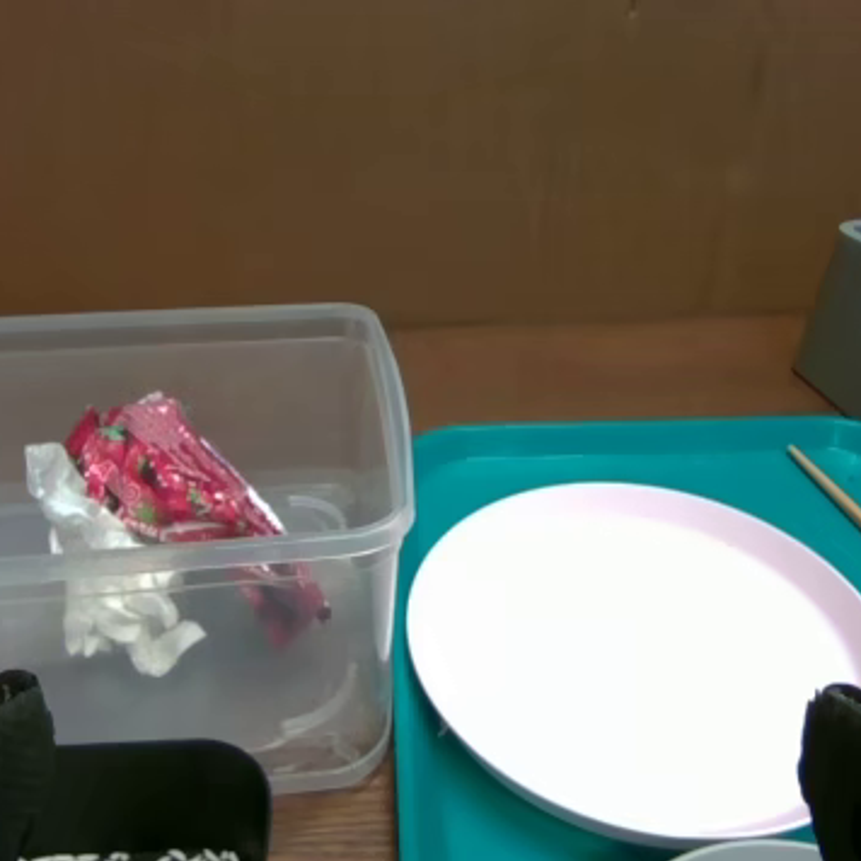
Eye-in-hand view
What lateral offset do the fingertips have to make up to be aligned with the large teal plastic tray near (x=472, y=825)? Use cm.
Right by 1.4 cm.
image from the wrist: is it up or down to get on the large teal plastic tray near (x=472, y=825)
Down.
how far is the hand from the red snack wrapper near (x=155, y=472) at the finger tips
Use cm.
24.4 cm.
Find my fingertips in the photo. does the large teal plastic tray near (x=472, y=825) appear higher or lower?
Lower.
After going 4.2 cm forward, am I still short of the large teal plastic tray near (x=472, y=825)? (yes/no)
Yes.
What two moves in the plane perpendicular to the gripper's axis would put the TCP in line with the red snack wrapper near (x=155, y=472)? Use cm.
Left by 10.9 cm / down by 7.8 cm.
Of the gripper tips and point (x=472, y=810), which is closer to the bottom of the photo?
Point (x=472, y=810).
